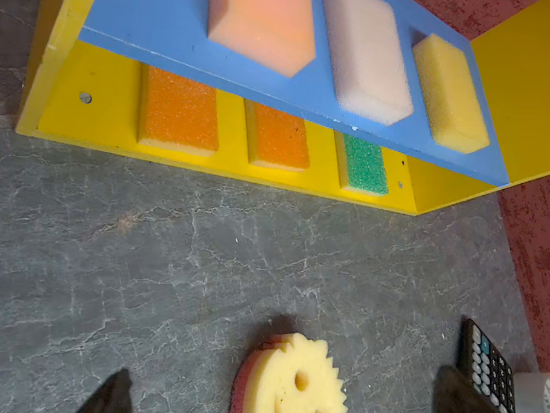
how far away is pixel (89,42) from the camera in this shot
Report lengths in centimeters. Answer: 21.9 cm
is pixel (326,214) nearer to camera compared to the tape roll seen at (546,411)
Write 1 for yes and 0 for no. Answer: 1
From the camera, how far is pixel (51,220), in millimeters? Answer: 314 mm
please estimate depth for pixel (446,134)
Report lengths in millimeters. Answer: 401 mm
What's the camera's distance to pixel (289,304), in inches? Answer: 16.9 in
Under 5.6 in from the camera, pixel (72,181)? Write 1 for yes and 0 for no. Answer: 0
